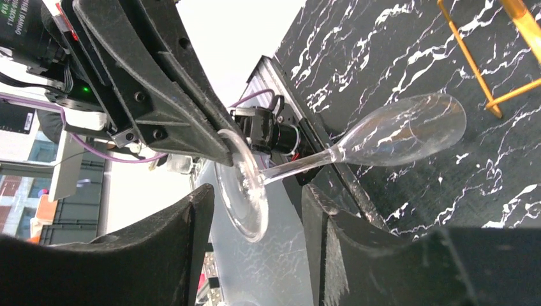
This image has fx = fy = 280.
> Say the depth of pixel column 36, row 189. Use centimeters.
Looking through the camera, pixel column 36, row 189 is about 245.3 cm away.
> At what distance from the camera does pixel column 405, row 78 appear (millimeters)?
From where the picture was taken, pixel column 405, row 78 is about 402 mm away.
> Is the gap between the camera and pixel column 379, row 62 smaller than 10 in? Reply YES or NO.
NO
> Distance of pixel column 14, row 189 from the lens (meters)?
Pixel column 14, row 189 is at a depth of 2.371 m.
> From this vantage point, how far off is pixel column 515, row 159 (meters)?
In camera coordinates, pixel column 515, row 159 has a depth of 0.286 m.
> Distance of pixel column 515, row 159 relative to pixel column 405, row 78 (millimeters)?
The straight-line distance between pixel column 405, row 78 and pixel column 515, row 159 is 175 mm.
